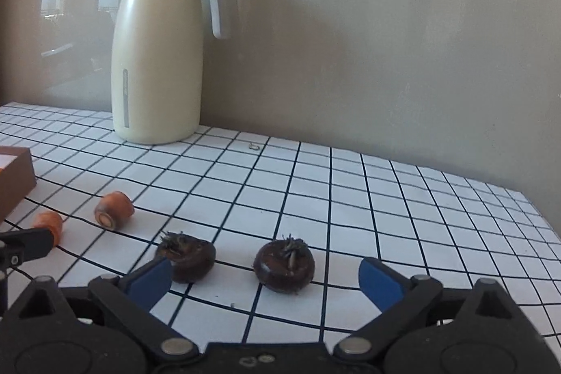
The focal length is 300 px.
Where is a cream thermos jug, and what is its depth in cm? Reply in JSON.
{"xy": [158, 30], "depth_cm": 31.8}
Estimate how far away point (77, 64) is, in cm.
48.7
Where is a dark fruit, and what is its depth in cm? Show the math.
Pixel: (284, 264)
Opposite edges: (258, 279), (311, 252)
Apparent span = √((311 − 258)² + (279 − 252)²) = 59 px
Physical span ≈ 4.1 cm
Depth = focal length × physical span / apparent span = 300 × 4.1 / 59 = 20.8 cm
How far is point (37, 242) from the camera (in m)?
0.130
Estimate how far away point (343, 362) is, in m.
0.052
